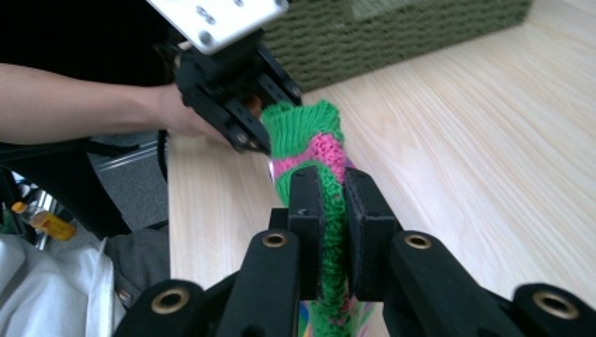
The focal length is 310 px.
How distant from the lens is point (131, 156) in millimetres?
1400

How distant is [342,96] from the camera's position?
0.373 metres

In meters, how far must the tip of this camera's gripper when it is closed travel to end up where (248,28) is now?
0.128

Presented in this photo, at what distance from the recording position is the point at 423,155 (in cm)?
29.9

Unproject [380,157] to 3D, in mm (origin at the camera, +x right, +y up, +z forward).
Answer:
(84, 12, 307)

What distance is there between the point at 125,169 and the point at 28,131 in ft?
3.724

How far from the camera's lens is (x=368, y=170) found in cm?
30.0

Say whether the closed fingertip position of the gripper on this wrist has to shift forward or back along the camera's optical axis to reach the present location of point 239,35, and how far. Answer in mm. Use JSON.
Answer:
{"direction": "forward", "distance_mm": 76}

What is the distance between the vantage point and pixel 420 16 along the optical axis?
13.65 inches

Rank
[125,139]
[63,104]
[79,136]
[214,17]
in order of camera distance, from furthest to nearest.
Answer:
[125,139] → [79,136] → [63,104] → [214,17]

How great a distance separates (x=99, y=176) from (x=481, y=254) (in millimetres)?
1528

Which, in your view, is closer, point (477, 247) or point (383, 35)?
point (477, 247)

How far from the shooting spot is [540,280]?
0.708 feet

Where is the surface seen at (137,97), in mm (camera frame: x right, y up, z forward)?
(-161, 72, 305)

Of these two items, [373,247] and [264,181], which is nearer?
[373,247]

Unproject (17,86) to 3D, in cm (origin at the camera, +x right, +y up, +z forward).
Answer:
(-27.9, 8.3, 30.3)

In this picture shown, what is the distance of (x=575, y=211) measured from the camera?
9.39 inches

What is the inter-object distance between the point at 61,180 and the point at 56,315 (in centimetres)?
20.8

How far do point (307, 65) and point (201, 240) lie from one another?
8.95 inches

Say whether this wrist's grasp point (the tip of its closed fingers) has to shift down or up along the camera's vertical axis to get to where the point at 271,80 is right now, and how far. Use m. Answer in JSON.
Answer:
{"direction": "up", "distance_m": 0.078}

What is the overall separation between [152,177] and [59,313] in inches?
41.53

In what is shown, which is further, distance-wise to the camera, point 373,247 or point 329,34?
point 329,34

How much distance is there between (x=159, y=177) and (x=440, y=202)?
124.0 centimetres

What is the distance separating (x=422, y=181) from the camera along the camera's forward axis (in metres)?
0.281

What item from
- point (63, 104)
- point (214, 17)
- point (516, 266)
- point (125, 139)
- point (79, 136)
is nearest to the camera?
point (214, 17)

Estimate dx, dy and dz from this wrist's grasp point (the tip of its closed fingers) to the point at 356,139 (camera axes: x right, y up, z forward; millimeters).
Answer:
(55, 40, 215)

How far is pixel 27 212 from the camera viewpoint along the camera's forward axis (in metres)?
1.076
